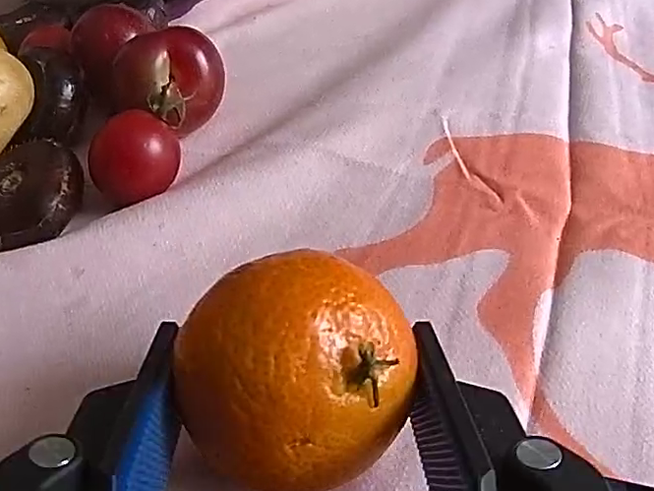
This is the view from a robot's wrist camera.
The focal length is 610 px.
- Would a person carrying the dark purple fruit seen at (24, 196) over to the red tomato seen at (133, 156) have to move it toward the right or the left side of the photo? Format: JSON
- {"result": "right"}
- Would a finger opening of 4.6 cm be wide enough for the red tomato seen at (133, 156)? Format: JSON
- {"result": true}
